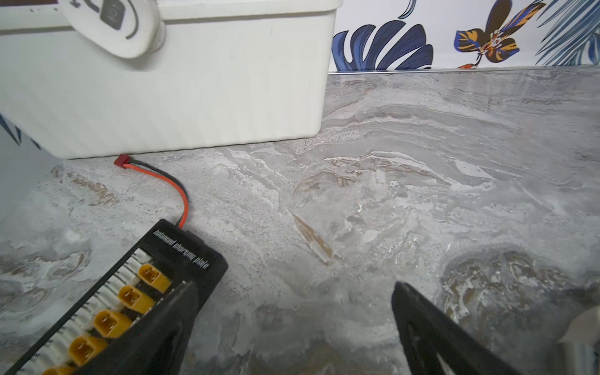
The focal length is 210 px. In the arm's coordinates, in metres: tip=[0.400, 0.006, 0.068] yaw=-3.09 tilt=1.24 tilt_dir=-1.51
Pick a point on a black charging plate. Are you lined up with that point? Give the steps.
Black charging plate: pixel (129, 298)
Where the gripper would land, going straight down: (296, 327)
Gap right in the image ≈ -0.107 m
Gap up in the image ≈ 0.011 m
Image right, in the arm's axes = (cos(yaw), sin(yaw)) = (cos(-3.09), sin(-3.09)) = (-0.999, -0.052)
Image up, in the arm's axes = (-sin(yaw), cos(yaw)) = (0.052, -0.999)
Move = gap right × image right + gap up × image up = -0.107 × (-0.999, -0.052) + 0.011 × (0.052, -0.999) = (0.107, -0.005) m
Target = tip + move = (0.400, 0.006) + (0.107, -0.005) = (0.507, 0.001) m
Distance to move = √(0.107² + (-0.005)²) = 0.107 m
Lined up (within 0.02 m)? 0.107 ≥ 0.02, so no
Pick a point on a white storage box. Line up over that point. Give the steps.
White storage box: pixel (194, 97)
Where the gripper would land, going straight down: (296, 327)
Gap right in the image ≈ -0.096 m
Gap up in the image ≈ 0.159 m
Image right, in the arm's axes = (cos(yaw), sin(yaw)) = (cos(-3.09), sin(-3.09)) = (-0.999, -0.052)
Image up, in the arm's axes = (-sin(yaw), cos(yaw)) = (0.052, -0.999)
Move = gap right × image right + gap up × image up = -0.096 × (-0.999, -0.052) + 0.159 × (0.052, -0.999) = (0.104, -0.154) m
Target = tip + move = (0.400, 0.006) + (0.104, -0.154) = (0.504, -0.148) m
Distance to move = √(0.104² + (-0.154)²) = 0.186 m
Lined up already (within 0.02 m)? 0.186 ≥ 0.02, so no
